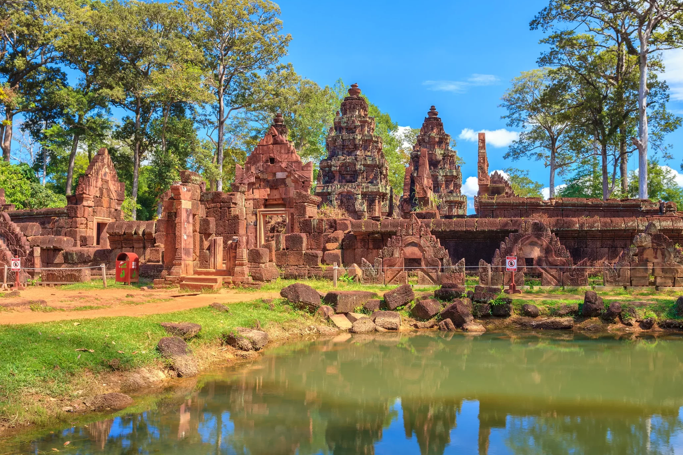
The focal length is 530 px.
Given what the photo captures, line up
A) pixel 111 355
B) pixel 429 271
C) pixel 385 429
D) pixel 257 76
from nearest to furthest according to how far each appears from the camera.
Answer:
1. pixel 385 429
2. pixel 111 355
3. pixel 429 271
4. pixel 257 76

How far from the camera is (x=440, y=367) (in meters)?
8.29

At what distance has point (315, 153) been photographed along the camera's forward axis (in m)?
39.2

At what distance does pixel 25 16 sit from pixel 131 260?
20.5 metres

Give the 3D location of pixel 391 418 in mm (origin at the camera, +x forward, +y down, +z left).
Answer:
(6086, 2222, -585)

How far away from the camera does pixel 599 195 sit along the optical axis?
3389 cm

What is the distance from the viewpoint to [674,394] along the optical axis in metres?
6.74

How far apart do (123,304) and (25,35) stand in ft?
83.9

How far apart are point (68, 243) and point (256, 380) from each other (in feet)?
38.8

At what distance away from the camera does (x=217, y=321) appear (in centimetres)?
933

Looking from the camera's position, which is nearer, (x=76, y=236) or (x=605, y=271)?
(x=605, y=271)

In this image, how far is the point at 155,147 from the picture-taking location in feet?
105

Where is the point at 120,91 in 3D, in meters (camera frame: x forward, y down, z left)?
(29.14, -7.38, 11.95)

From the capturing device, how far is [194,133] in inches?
1246

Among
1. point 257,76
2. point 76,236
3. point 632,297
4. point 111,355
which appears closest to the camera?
point 111,355

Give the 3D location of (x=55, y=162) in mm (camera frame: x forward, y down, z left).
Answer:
(34498, -4179, 18313)

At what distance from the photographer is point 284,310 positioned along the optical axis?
1104 centimetres

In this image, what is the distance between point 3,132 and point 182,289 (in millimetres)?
24769

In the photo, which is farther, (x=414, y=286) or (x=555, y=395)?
(x=414, y=286)

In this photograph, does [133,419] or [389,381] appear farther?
[389,381]

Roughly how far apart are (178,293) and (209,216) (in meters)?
3.33

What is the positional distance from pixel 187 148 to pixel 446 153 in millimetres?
17759

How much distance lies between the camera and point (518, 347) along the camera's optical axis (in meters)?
9.46
